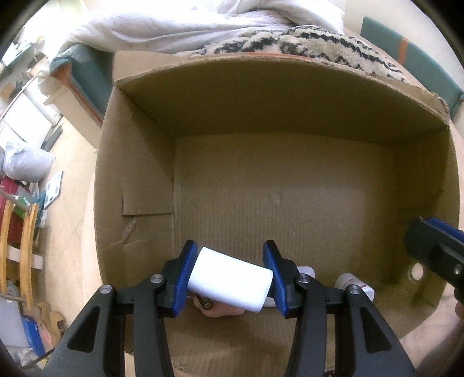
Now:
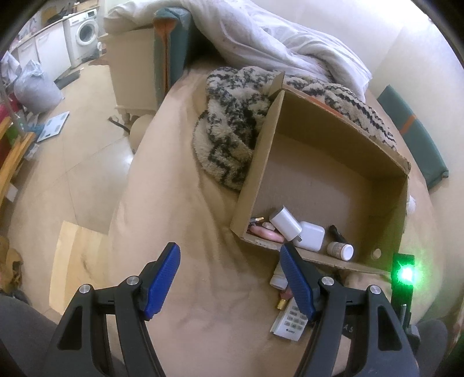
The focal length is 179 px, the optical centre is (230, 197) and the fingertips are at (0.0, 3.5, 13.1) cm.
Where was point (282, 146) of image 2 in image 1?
[203, 155]
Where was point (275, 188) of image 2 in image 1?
[214, 230]
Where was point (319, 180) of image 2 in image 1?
[295, 185]
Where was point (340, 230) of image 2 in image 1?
[354, 253]
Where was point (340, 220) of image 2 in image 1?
[350, 237]
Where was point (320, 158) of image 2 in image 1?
[286, 146]
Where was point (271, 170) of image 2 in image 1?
[200, 202]
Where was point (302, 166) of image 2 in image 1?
[254, 173]
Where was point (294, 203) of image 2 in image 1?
[255, 244]
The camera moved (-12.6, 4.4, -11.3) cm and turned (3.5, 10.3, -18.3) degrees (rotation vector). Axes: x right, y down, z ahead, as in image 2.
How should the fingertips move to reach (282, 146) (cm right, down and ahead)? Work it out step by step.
Match in image 1: (203, 155)
Lens distortion: small
With the camera's turn undone = (203, 155) rotated by (-3.5, -10.3, 18.3) degrees = (183, 153)
Disparity in x = 183 - 282 = -99 px
Pixels from centre = 183 - 230 = -47 px
Depth = (focal length * move right - pixels from centre * move ahead) / disparity = (179 * (-12.6) - (-47) * (-11.3)) / (-99) = (-2255.4 - 531.1) / (-99) = -2786.5 / (-99) = 28.1 cm
Right of the camera: about 8.7 cm
Down from the camera: about -8.6 cm
From the fingertips = (right, down, depth) - fingertips = (8.7, -8.6, 28.1) - (0.0, 3.5, 13.1) = (8.7, -12.1, 15.0) cm
If I closed now, would that point be between the fingertips? no
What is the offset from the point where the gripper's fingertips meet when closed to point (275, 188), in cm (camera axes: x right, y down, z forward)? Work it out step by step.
Match in image 1: (214, 230)
Lens distortion: small
With the camera's turn undone = (214, 230) rotated by (-3.5, -10.3, 18.3) degrees = (169, 230)
Disparity in x = 169 - 275 = -106 px
Pixels from centre = 169 - 230 = -61 px
Depth = (focal length * move right - pixels from centre * move ahead) / disparity = (179 * (-12.6) - (-61) * (-11.3)) / (-106) = (-2255.4 - 689.3) / (-106) = -2944.7 / (-106) = 27.8 cm
Right of the camera: about 7.2 cm
Down from the camera: about -1.4 cm
From the fingertips = (right, down, depth) - fingertips = (7.2, -1.4, 27.8) - (0.0, 3.5, 13.1) = (7.2, -4.9, 14.7) cm
If I closed now, would that point be between the fingertips? no
